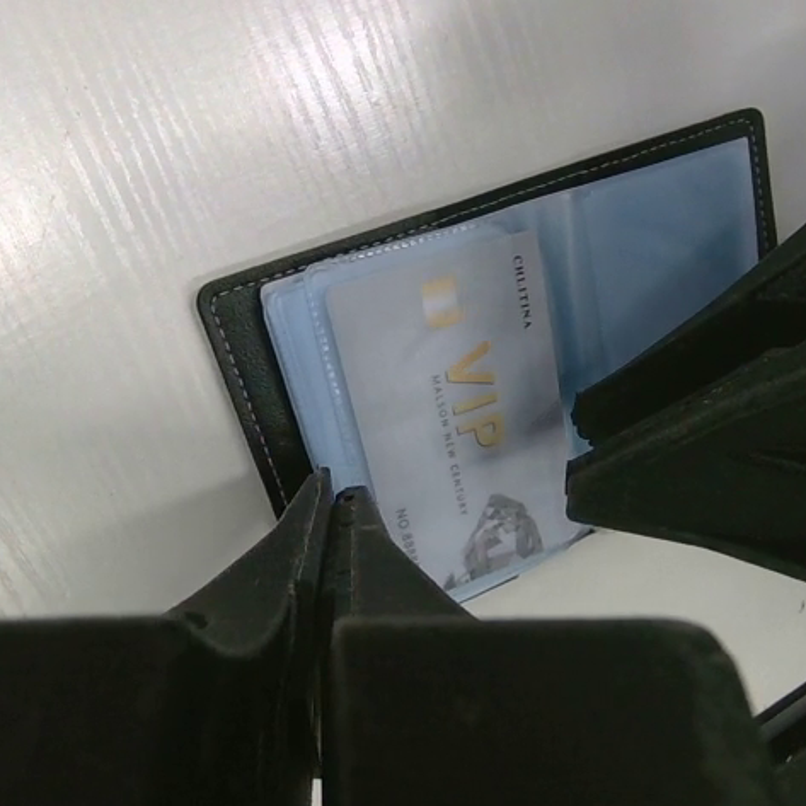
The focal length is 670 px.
### Counting pixel columns from the left edge, does the open card holder at (242, 372) come before the middle column? Answer in JSON.
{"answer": "yes"}

### Would turning the camera left reduce the error in centring the open card holder at (242, 372)? Answer in JSON.
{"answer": "yes"}

